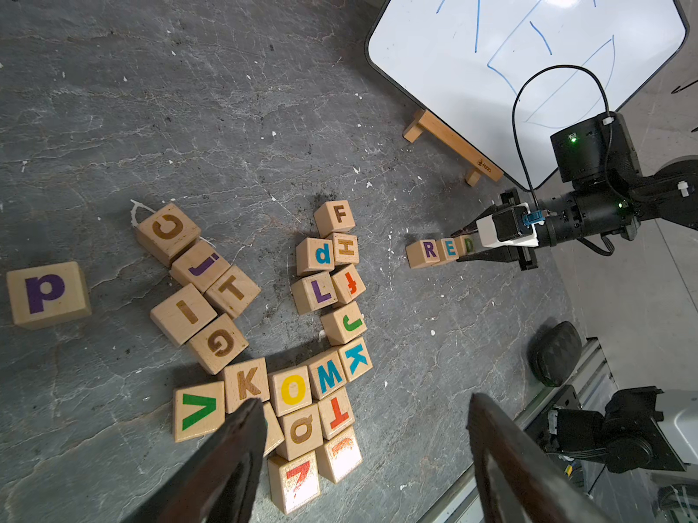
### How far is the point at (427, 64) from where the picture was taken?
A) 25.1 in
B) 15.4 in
B) 15.4 in

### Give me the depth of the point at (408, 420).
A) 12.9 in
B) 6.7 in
A) 12.9 in

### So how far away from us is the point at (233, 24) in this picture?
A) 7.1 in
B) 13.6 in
B) 13.6 in

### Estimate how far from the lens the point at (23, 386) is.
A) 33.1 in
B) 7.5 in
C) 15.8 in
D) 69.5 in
B) 7.5 in

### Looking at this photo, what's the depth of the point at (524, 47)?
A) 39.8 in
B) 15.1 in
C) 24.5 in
B) 15.1 in

